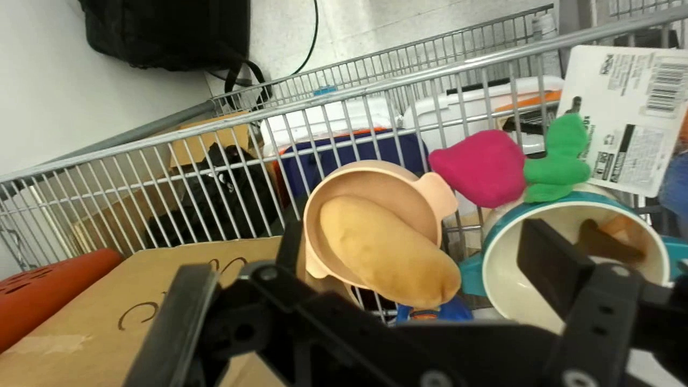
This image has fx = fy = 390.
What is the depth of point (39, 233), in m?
0.61
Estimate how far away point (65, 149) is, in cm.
70.1
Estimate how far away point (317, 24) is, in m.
1.03
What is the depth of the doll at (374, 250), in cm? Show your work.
True span ≈ 13.2 cm
Edge pixels: (321, 212), (447, 302)
Span in pixels = √((447 − 321)² + (302 − 212)²) = 155 px
Depth = focal length × true span / span in pixels = 390 × 13.2 / 155 = 33.2 cm
